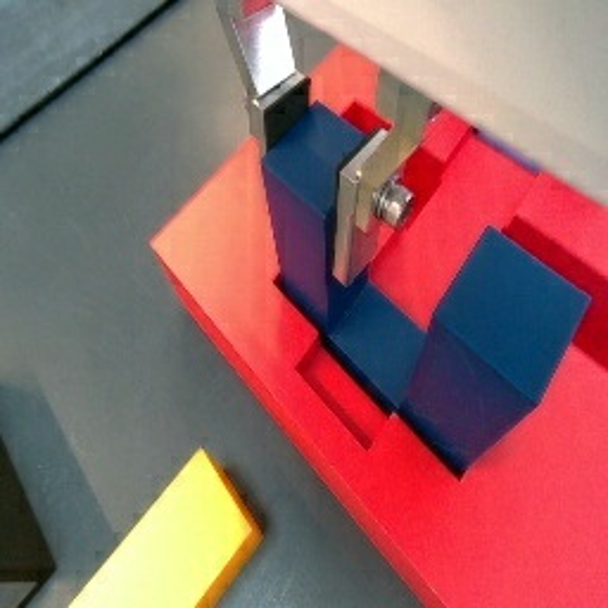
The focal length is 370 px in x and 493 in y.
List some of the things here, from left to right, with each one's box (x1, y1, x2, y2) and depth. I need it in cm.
yellow block: [71, 449, 261, 608]; 15.9 cm
red board: [152, 50, 608, 608]; 13.4 cm

